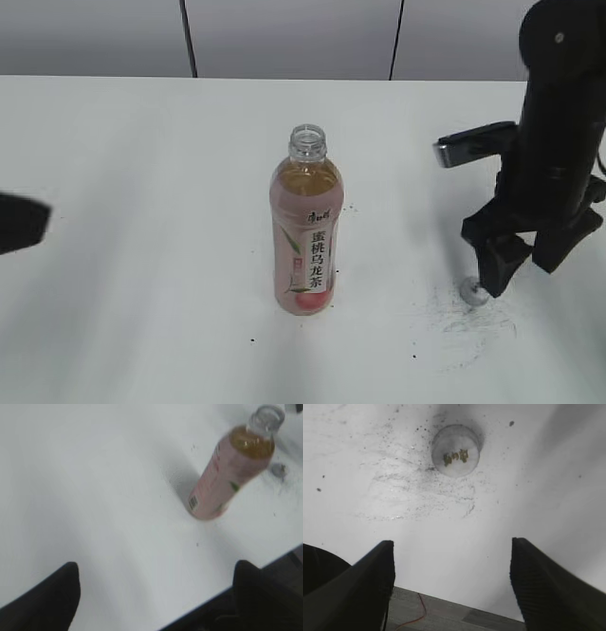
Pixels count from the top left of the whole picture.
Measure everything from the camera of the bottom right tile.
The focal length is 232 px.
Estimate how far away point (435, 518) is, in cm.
18.2
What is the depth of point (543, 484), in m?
0.156
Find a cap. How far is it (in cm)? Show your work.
Pixel: (455, 450)
Edge pixels: (456, 424), (456, 477)
Span in the image = 477 - 424 = 53 px
True span ≈ 3.1 cm
Depth = focal length * true span / span in the image = 232 * 3.1 / 53 = 13.6 cm
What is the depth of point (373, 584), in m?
0.093
